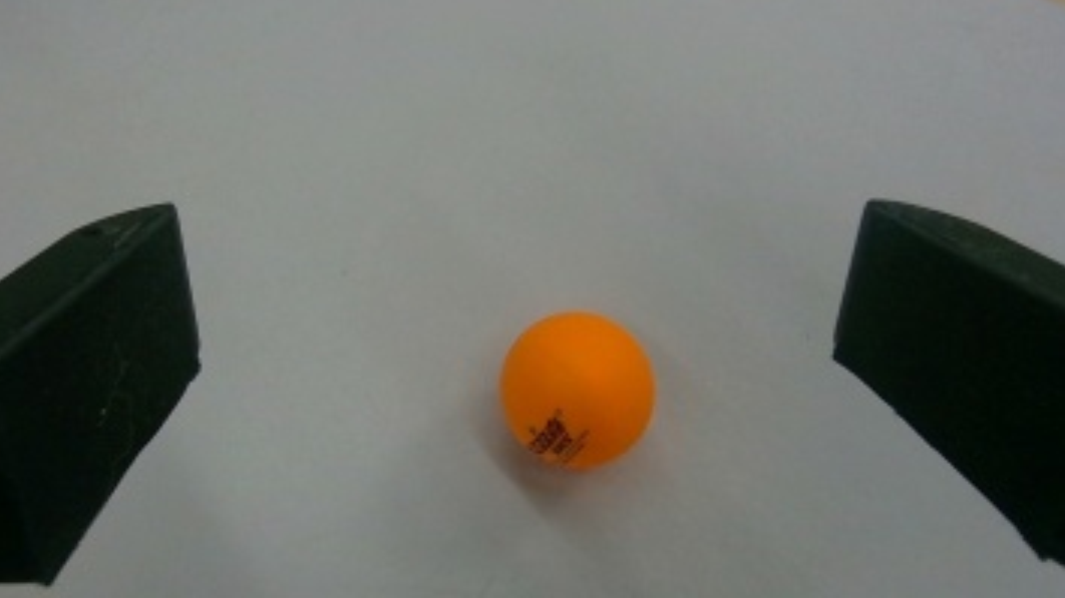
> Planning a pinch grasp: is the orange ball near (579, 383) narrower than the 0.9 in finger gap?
No.
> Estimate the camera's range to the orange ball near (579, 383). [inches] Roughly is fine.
6 in.
